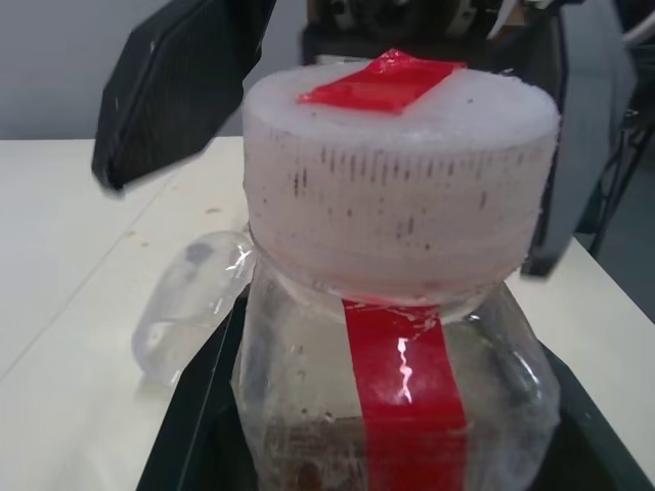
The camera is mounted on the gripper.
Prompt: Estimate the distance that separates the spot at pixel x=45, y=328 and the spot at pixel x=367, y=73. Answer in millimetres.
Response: Straight line: 292 millimeters.

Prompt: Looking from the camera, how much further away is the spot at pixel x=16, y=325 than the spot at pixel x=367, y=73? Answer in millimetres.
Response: About 202 millimeters.

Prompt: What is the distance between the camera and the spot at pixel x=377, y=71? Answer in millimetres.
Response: Around 68 millimeters.

